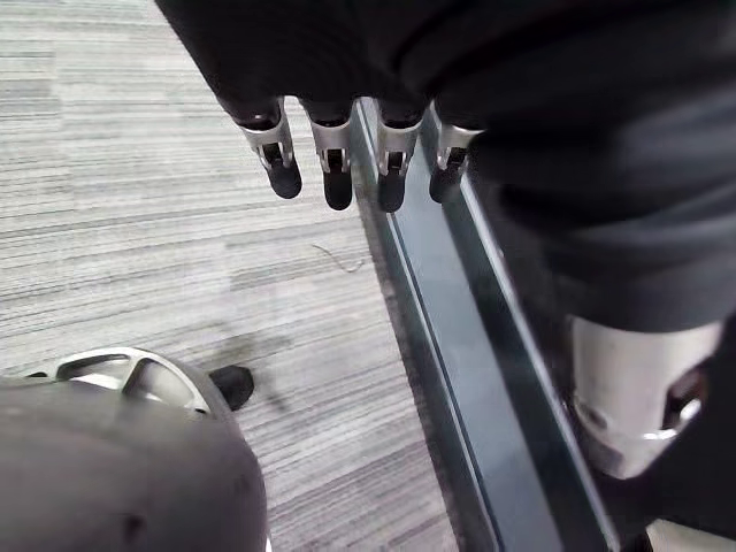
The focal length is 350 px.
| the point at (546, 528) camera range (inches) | 19 |
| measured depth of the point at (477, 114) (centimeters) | 6 |
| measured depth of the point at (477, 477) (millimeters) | 485 |
